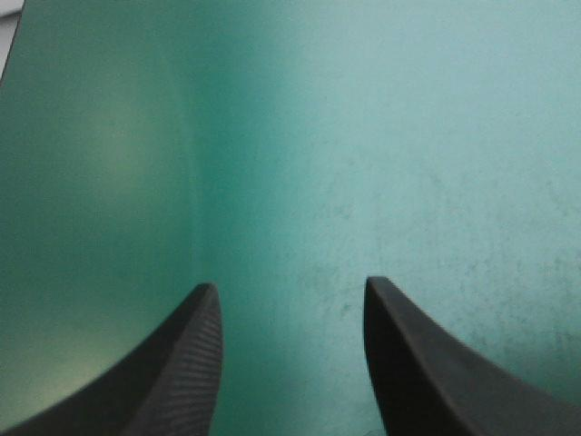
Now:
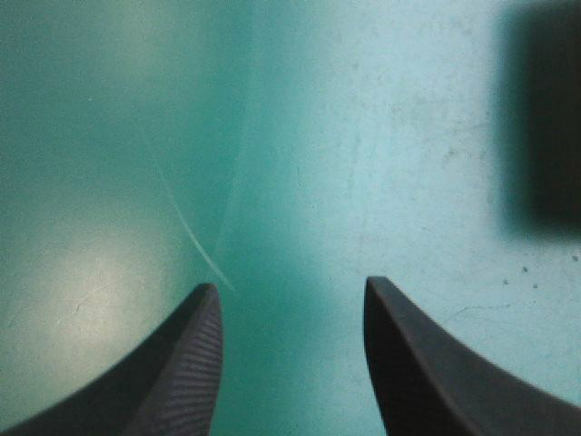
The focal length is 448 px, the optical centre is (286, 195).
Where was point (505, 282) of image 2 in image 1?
hidden
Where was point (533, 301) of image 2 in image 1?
hidden
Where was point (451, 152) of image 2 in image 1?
[338, 302]
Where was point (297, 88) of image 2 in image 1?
[220, 265]
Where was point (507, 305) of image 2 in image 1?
hidden
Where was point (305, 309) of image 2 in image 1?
out of view
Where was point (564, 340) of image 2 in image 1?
out of view
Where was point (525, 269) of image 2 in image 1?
hidden
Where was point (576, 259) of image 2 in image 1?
hidden
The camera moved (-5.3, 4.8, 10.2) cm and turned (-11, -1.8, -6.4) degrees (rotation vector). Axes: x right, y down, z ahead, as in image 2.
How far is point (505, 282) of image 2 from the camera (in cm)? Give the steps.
Match in image 1: hidden, so can't triangulate
Depth ≈ 26.5 cm
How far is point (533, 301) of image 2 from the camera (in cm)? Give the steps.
Match in image 1: hidden, so can't triangulate
Depth ≈ 26.3 cm
